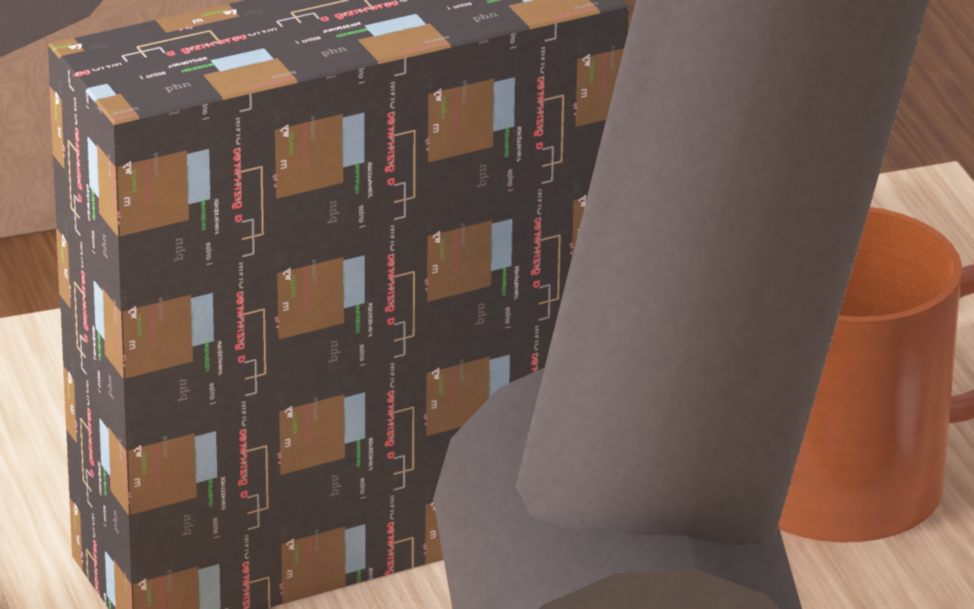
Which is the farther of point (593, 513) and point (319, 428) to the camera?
point (319, 428)

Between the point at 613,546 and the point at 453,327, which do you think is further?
the point at 453,327

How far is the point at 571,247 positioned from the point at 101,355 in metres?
0.16

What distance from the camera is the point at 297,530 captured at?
1.48 metres

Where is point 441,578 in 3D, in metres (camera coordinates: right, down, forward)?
(-0.015, 0.093, 1.511)

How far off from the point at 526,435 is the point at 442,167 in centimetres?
13.0

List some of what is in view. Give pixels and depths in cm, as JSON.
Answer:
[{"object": "box", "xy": [305, 274], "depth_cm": 143.0}]

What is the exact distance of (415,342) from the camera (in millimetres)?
1465

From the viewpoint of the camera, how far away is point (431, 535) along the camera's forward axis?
59.46 inches

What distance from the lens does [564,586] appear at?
1272 mm

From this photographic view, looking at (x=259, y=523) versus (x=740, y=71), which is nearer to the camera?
(x=740, y=71)

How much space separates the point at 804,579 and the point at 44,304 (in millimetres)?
1507

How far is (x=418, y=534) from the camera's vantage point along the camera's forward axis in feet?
4.95

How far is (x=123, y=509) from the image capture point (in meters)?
1.45

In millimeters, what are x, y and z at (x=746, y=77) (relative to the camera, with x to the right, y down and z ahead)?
(71, -62, 1205)

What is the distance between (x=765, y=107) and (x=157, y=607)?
35.6cm

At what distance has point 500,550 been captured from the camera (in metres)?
1.31

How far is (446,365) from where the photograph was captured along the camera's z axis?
147.6 cm
